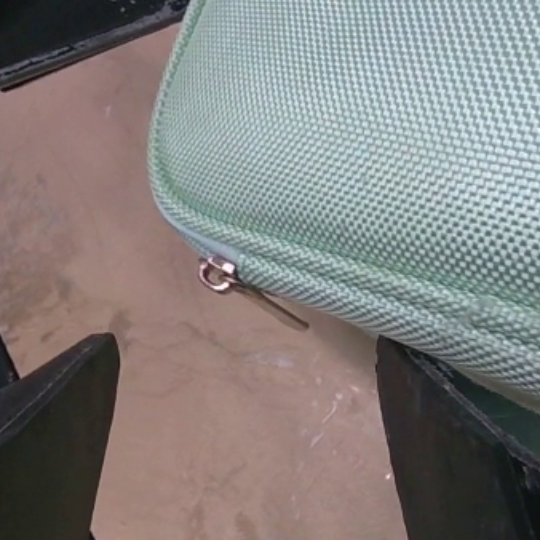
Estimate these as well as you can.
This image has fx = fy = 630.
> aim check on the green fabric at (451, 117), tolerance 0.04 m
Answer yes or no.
No.
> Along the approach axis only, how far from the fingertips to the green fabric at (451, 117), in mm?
11
